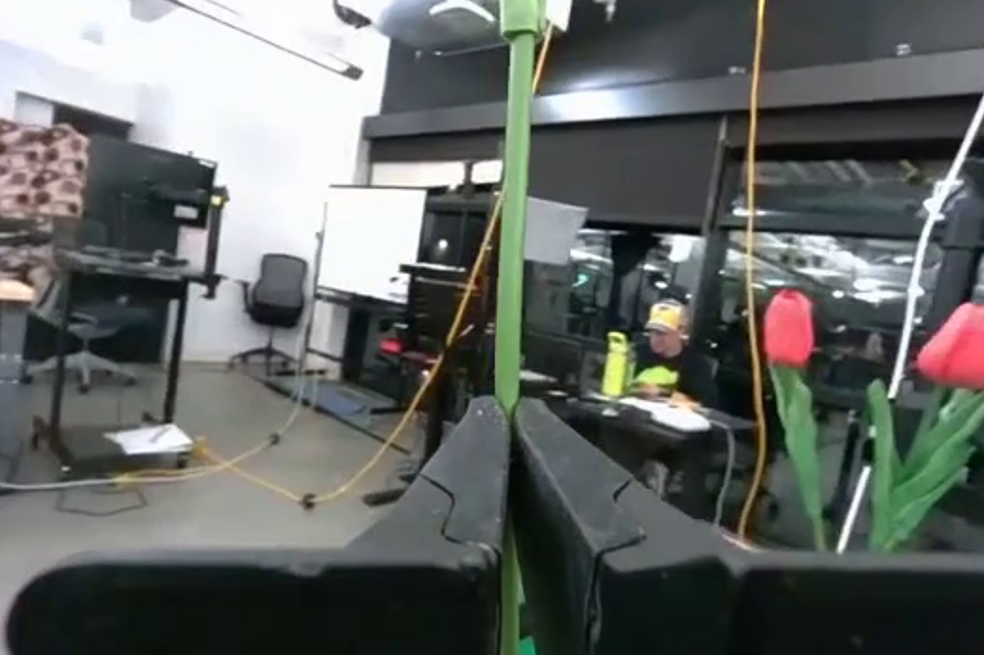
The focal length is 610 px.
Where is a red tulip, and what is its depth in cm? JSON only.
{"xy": [786, 316], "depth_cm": 36.2}
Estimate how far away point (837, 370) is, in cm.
302.5
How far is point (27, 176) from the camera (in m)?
3.238
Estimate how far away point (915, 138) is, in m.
2.695
